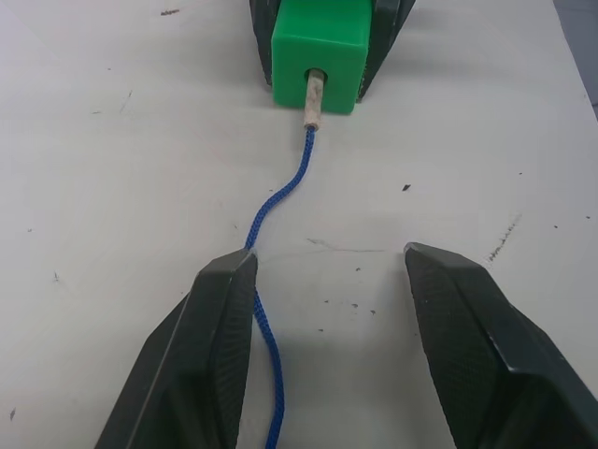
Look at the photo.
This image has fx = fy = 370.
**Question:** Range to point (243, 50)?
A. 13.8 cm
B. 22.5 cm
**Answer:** A

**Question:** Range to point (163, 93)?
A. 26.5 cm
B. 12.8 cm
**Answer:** B

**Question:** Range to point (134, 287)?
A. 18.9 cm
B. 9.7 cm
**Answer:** B

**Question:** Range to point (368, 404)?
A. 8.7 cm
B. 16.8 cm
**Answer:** A

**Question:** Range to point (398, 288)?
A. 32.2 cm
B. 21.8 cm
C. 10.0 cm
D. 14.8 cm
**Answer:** C

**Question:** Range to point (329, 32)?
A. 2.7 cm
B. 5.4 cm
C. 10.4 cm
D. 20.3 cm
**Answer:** C

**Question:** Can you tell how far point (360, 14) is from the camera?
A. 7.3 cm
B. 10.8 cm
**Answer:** B

